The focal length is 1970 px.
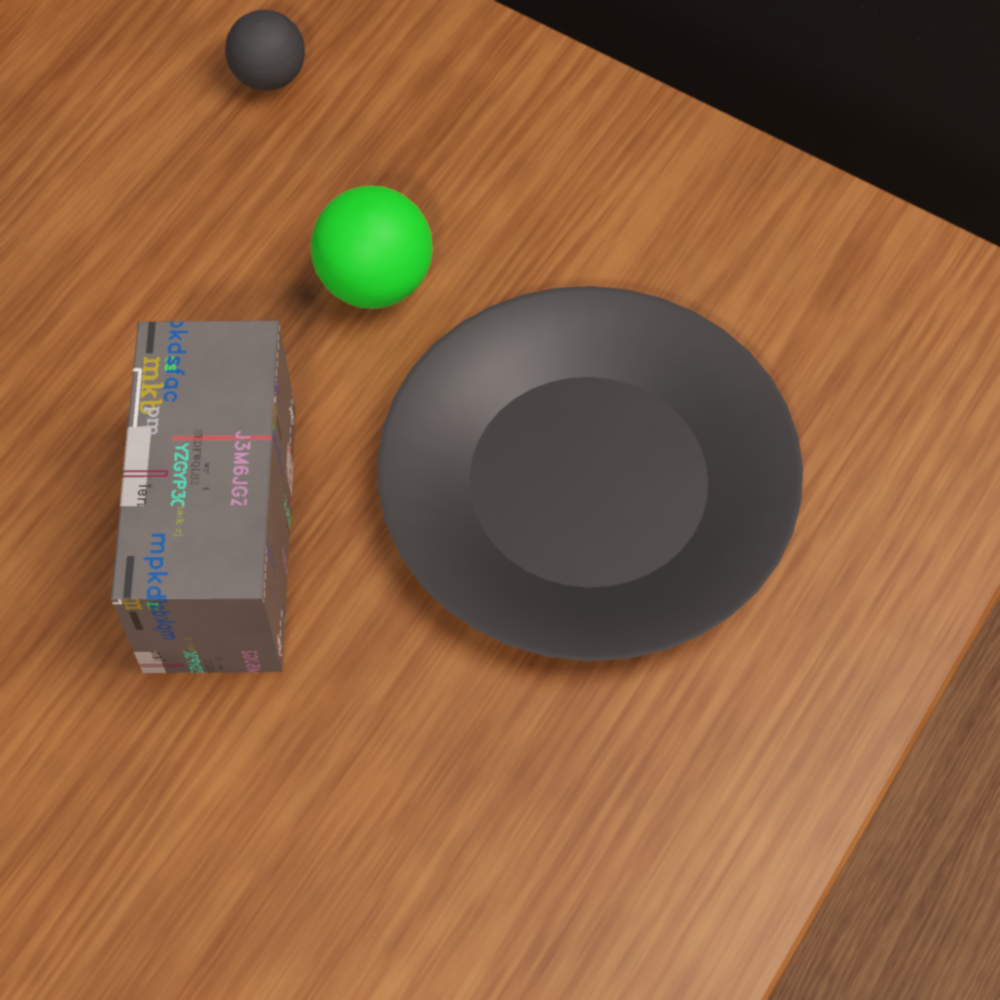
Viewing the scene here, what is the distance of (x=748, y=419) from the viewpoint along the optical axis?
89.4 centimetres

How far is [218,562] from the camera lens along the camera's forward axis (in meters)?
0.79

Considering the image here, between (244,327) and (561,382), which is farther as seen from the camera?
(561,382)

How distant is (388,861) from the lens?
813 mm

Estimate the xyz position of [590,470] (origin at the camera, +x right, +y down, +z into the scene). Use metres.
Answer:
(0.041, -0.013, 0.892)

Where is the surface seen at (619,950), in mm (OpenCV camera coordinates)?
(48, 182, 795)

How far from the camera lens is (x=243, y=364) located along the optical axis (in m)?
0.83

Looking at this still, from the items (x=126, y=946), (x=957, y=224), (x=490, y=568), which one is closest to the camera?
(x=126, y=946)

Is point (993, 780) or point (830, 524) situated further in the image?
point (993, 780)

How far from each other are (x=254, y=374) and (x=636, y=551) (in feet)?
0.61

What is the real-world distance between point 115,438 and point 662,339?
0.26m

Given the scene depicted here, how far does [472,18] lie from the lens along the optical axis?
3.347 ft

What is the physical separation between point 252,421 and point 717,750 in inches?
9.44

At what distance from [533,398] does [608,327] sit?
0.05 meters

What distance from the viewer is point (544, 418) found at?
2.969 feet

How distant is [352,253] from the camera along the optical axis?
893mm

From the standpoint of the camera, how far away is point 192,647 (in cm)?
82.7

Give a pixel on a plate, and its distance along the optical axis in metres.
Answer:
(590, 473), 0.892 metres
